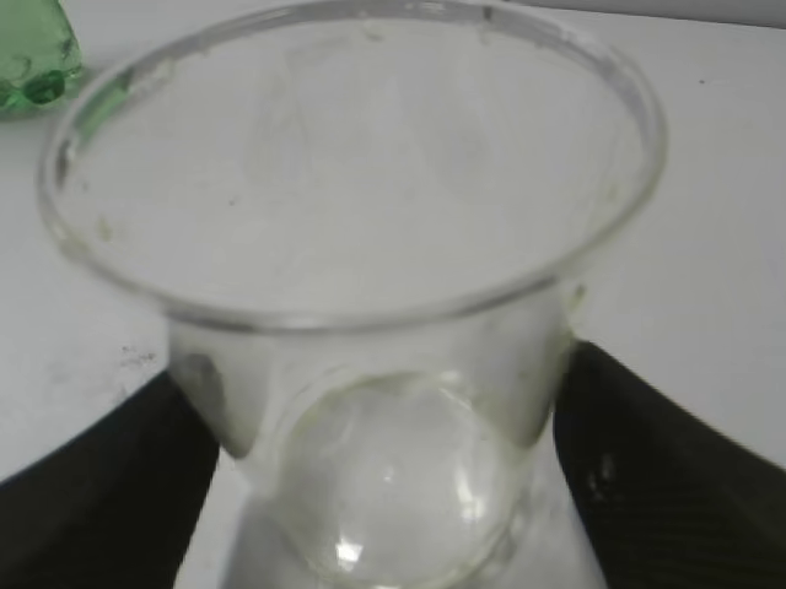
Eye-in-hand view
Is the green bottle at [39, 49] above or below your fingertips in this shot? above
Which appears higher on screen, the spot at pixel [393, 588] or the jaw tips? the jaw tips
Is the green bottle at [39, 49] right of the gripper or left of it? left
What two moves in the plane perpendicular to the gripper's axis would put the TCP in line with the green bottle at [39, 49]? left: 14.5 cm, then up: 5.3 cm
